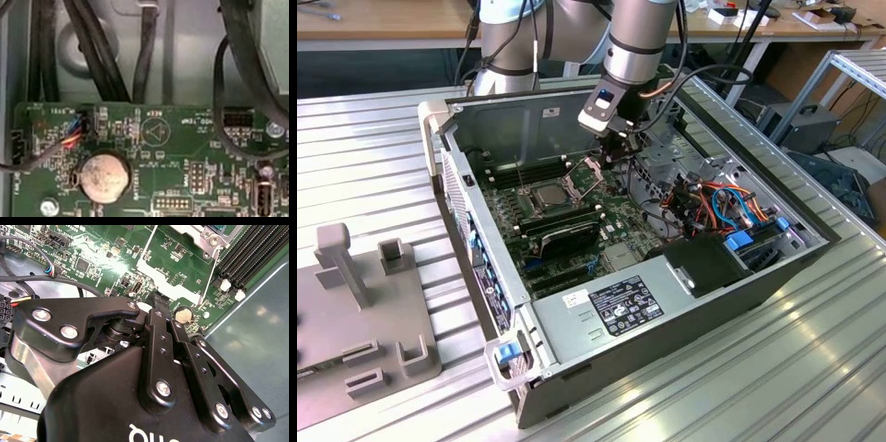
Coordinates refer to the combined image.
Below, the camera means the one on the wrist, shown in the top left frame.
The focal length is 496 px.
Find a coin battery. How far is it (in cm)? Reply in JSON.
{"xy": [106, 177], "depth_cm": 20.4}
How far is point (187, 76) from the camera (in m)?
0.226
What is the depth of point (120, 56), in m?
0.228
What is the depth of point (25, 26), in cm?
22.4
